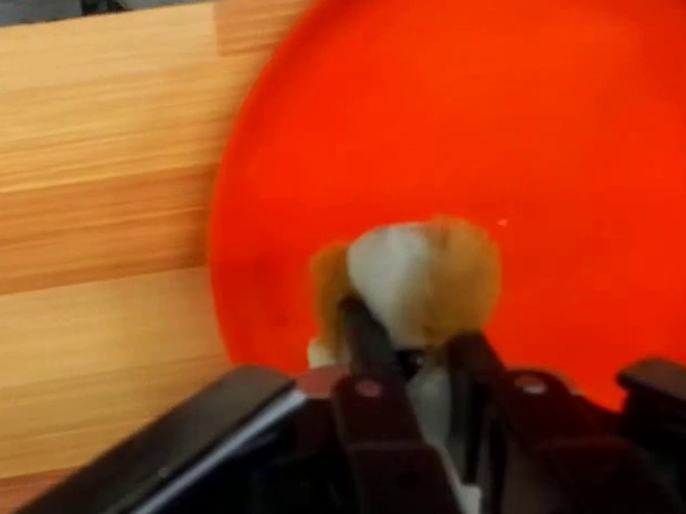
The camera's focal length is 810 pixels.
Say the depth of the stuffed animal seen at 420,270. Give it in mm. Digits only. Answer: 166
So how far away from us is the counter seen at 53,243 in this picture, in mm? Digits only. Answer: 238
How far is the stuffed animal seen at 420,270 from the plate seen at 541,77, in mm? Digits only. Answer: 110
What is the distance between the camera and the plate seen at 541,77, in mm? Digits only. Answer: 249
I'm wondering how far the spot at pixel 645,170 is from the counter seen at 53,243. Give it in mm. Digits only. Answer: 183
Say the depth of the spot at pixel 135,118. Give it in mm. Digits only. Answer: 234
I'd like to know the distance between the spot at pixel 227,321 and the spot at pixel 249,106. Give it in mm. Digits only. Answer: 61
